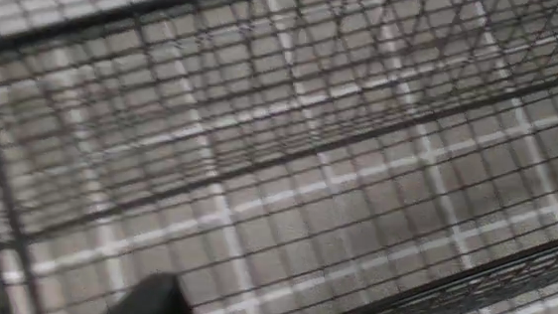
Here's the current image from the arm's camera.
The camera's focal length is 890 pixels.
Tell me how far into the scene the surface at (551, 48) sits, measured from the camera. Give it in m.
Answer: 0.421 meters
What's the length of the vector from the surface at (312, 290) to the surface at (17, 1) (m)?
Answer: 0.167 meters
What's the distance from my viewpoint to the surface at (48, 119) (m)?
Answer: 0.403 meters
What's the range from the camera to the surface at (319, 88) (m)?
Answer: 0.404 meters
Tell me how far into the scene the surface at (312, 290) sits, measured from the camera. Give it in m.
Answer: 0.386 meters
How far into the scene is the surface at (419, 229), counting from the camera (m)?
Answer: 0.394 meters
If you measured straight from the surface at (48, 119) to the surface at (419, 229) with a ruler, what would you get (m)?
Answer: 0.168 meters
